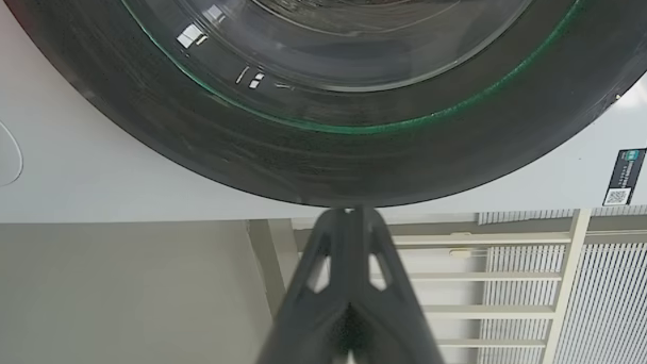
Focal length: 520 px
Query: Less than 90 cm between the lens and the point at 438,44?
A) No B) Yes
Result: B)
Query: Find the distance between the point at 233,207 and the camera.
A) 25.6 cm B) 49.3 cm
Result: B)
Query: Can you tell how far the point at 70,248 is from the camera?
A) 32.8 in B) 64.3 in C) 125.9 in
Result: A)
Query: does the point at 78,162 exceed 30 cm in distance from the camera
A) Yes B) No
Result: A)
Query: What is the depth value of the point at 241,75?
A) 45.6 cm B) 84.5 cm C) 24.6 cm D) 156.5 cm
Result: A)
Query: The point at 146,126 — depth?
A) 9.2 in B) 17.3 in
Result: B)
